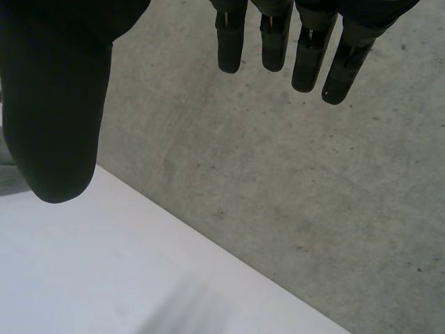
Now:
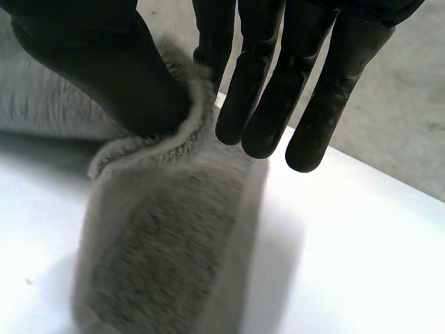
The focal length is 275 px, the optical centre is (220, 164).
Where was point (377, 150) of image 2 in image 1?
[263, 261]
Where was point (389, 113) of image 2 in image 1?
[272, 235]
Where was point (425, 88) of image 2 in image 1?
[293, 221]
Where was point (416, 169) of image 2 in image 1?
[289, 277]
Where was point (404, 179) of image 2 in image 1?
[282, 284]
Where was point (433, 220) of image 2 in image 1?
[292, 323]
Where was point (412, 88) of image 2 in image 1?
[286, 220]
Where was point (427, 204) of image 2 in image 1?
[293, 307]
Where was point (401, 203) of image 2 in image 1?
[272, 310]
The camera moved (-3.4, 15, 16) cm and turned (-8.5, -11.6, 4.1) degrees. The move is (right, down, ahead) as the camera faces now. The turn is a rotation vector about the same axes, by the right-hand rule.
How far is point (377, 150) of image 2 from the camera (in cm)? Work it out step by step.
In image 1: (263, 261)
Lens distortion: small
Without the rotation = (263, 261) rotated by (8.5, 11.6, -4.1) degrees = (325, 216)
Parallax in y = 216 - 150 = 66 px
Pixels from centre = 216 - 164 = 52 px
Depth = (focal length × move down - pixels from centre × move ahead) / parallax = (275 × 15 - 52 × 16) / 66 = (4125 - 832) / 66 = 3293 / 66 = 49.9 cm
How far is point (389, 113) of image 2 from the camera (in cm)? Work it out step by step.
In image 1: (272, 235)
Lens distortion: small
Without the rotation = (272, 235) rotated by (8.5, 11.6, -4.1) degrees = (334, 190)
Parallax in y = 190 - 113 = 77 px
Pixels from centre = 190 - 164 = 26 px
Depth = (focal length × move down - pixels from centre × move ahead) / parallax = (275 × 15 - 26 × 16) / 77 = (4125 - 416) / 77 = 3709 / 77 = 48.2 cm
